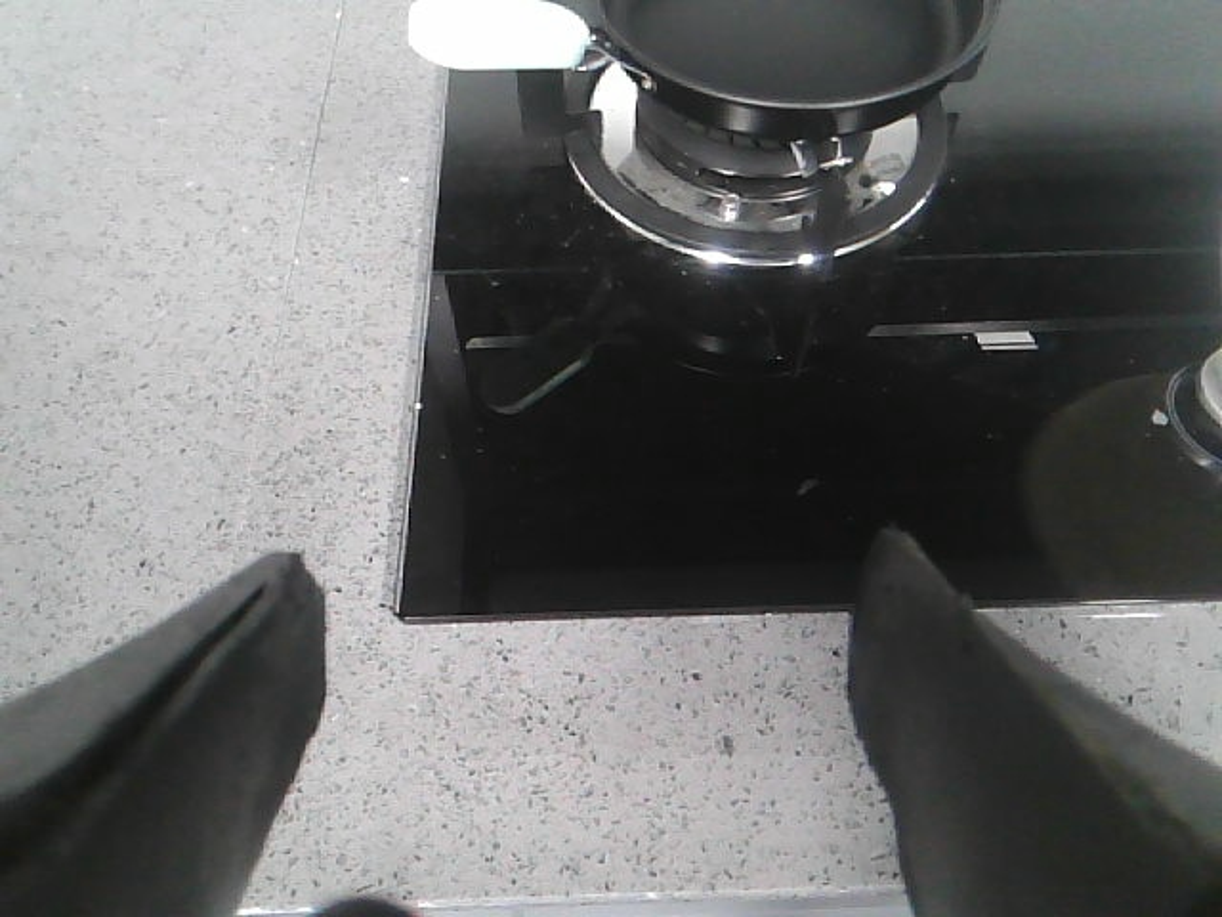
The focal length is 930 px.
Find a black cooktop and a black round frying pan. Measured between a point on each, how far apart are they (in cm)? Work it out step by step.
Black cooktop: pixel (663, 430), depth ≈ 36.2 cm
Black round frying pan: pixel (766, 67), depth ≈ 36.0 cm
Offset across the image ≈ 14.4 cm
Depth offset = 36.2 − 36.0 = 0.2 cm
Straight-line distance = √(offset across the image² + depth offset²) = √(14.4² + 0.2²) = 14.4 cm
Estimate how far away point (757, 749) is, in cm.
29.8
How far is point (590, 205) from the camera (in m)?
0.43
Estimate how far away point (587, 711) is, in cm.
30.4
